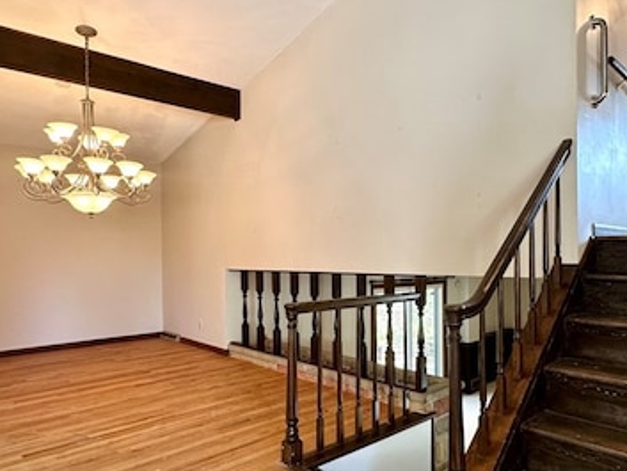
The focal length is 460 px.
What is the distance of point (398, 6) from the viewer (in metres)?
3.45

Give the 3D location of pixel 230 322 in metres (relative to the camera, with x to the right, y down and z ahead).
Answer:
(-0.92, 1.04, 5.55)

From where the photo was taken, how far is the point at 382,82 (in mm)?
3543

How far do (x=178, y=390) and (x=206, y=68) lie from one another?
308 centimetres

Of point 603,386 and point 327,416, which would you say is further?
point 327,416

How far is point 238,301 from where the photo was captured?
5642mm

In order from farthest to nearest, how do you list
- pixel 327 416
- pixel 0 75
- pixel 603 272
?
pixel 0 75 > pixel 327 416 > pixel 603 272

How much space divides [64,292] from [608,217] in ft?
20.3

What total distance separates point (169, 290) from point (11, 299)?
175 cm

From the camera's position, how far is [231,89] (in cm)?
523

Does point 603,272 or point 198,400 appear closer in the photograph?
point 603,272

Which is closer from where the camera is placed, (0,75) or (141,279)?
(0,75)

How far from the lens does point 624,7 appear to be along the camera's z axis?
2.96 metres

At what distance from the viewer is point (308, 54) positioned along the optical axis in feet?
14.2

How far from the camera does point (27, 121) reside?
218 inches

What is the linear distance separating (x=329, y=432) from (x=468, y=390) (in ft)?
7.61

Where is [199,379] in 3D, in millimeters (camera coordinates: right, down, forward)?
(-1033, 1384, 4510)

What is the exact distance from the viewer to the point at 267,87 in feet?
15.9

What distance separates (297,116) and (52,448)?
124 inches

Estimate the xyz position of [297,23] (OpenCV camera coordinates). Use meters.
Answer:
(-0.09, -1.88, 4.30)

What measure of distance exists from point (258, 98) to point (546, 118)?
3.17m

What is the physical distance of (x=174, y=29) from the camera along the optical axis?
419 centimetres

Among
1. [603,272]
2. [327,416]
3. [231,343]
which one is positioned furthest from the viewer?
[231,343]
